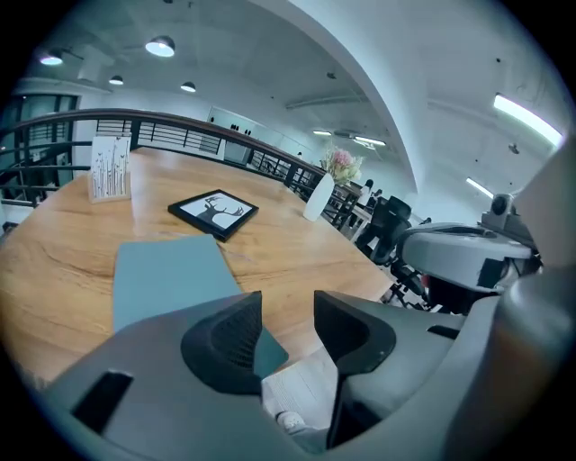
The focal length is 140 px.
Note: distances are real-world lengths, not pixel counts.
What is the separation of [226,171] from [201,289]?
71.9cm

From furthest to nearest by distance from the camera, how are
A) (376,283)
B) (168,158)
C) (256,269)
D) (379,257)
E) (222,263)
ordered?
1. (379,257)
2. (168,158)
3. (376,283)
4. (256,269)
5. (222,263)

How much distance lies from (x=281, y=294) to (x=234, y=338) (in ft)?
0.499

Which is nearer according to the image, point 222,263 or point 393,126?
point 222,263

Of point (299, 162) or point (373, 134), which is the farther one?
point (373, 134)

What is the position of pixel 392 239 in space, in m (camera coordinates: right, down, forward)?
(1.229, 0.147, 1.366)

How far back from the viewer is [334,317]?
7.0 centimetres

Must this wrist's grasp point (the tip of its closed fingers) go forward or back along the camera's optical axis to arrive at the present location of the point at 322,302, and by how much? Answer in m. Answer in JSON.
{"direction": "back", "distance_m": 0.027}

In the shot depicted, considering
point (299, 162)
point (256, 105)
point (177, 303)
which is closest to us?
point (177, 303)

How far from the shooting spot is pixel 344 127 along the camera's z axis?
4504 mm

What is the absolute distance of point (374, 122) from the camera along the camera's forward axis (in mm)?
3139

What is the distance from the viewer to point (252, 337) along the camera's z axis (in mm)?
84

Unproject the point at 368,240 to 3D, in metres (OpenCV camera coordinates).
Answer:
(1.069, 0.179, 1.655)

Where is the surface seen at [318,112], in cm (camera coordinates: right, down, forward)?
(115.2, -448.4, 426.5)

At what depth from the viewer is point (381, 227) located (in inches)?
59.43

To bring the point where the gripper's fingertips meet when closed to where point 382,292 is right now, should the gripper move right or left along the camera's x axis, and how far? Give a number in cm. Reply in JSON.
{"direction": "right", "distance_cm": 27.2}

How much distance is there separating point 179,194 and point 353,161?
59.7cm

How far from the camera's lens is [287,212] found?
21.54 inches

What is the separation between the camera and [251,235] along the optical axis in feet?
1.020

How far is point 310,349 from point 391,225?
169.5cm

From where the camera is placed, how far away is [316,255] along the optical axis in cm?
36.2

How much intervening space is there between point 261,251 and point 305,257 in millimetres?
114

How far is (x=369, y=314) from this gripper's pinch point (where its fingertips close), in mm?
67

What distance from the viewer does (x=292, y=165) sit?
117.8 centimetres

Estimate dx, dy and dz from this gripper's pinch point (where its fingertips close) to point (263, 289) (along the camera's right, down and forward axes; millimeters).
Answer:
(-48, 45, 92)

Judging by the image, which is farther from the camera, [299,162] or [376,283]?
[299,162]

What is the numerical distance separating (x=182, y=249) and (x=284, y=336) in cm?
19.0
